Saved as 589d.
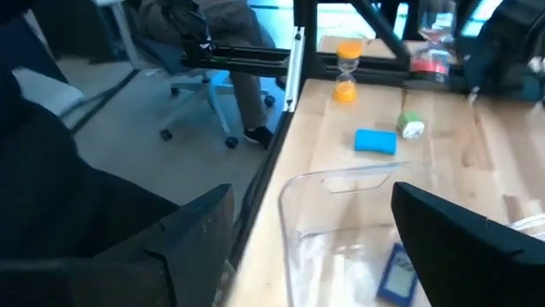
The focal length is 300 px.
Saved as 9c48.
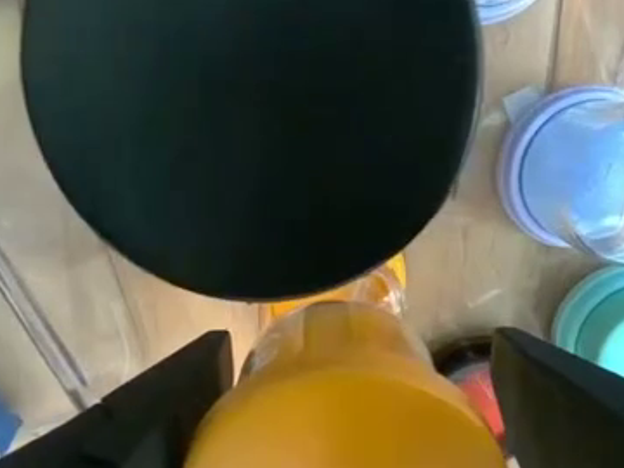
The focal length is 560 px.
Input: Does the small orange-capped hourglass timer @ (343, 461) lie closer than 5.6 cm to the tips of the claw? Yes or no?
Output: Yes.
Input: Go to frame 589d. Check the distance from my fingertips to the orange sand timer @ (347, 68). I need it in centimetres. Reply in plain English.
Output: About 44.4 cm from the orange sand timer @ (347, 68).
